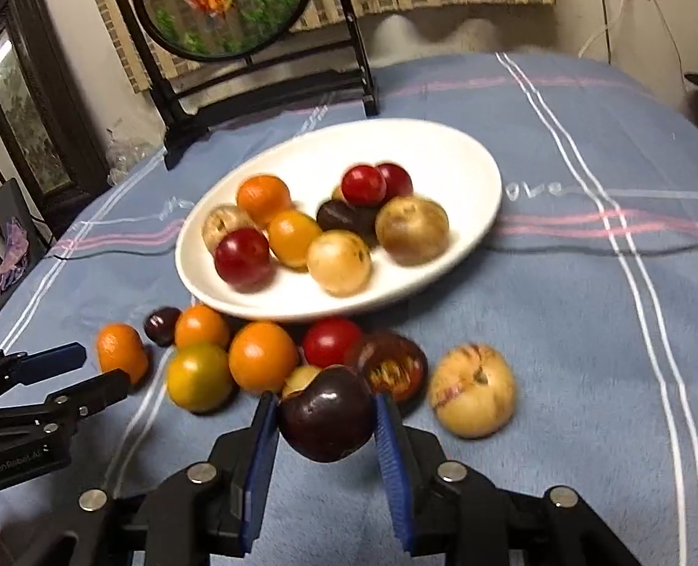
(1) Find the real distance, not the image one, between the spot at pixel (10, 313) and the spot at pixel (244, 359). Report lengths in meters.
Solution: 0.438
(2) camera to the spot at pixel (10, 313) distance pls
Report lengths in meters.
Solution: 0.356
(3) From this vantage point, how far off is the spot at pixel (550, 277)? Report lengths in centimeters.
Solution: 20.4
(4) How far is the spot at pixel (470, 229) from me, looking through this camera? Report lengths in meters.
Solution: 0.224
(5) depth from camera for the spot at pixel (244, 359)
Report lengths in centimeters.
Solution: 18.6
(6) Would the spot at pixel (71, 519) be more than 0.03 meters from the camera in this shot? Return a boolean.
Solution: True
